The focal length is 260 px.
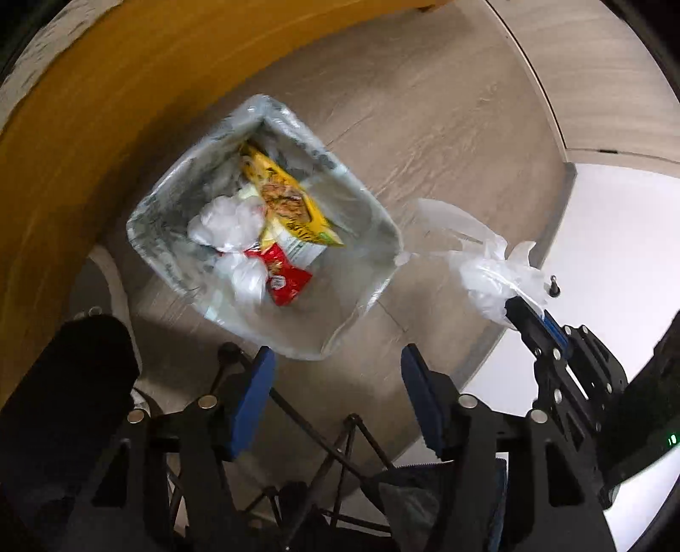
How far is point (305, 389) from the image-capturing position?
1.772ft

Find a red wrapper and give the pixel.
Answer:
[285,276]

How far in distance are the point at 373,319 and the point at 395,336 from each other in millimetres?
80

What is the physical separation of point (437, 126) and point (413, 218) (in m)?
0.243

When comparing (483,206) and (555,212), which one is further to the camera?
(555,212)

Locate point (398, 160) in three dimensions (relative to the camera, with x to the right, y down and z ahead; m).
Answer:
(0.122, -0.256, 0.485)

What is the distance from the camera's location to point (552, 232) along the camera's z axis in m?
0.791

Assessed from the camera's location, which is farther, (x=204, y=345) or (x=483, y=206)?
(x=483, y=206)

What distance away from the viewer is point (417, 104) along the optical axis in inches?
18.46

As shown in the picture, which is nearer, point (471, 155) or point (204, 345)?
point (204, 345)

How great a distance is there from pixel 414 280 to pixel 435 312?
11.9cm

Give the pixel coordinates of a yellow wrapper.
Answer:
(289,195)

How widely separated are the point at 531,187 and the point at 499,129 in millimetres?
264

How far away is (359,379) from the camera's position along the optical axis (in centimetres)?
58.6

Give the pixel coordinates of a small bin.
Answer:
[166, 212]

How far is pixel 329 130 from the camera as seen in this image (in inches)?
16.43

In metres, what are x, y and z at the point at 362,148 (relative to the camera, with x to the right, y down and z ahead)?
(0.044, -0.260, 0.450)

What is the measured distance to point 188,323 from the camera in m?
0.428

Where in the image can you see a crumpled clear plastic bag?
(485, 272)

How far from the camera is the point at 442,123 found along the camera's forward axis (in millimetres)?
505

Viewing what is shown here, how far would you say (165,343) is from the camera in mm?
415
